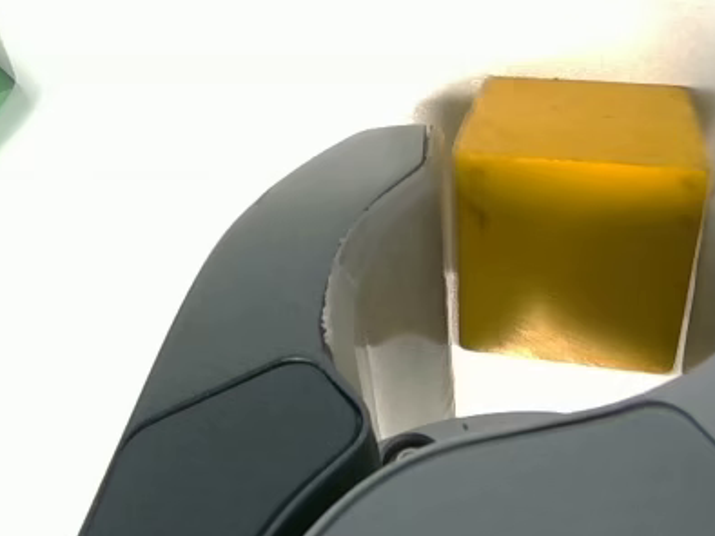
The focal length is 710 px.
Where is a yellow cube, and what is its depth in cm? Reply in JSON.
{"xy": [579, 180], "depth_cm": 10.9}
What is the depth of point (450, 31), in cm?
14.5
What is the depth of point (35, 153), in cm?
18.3
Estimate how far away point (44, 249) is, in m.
0.198
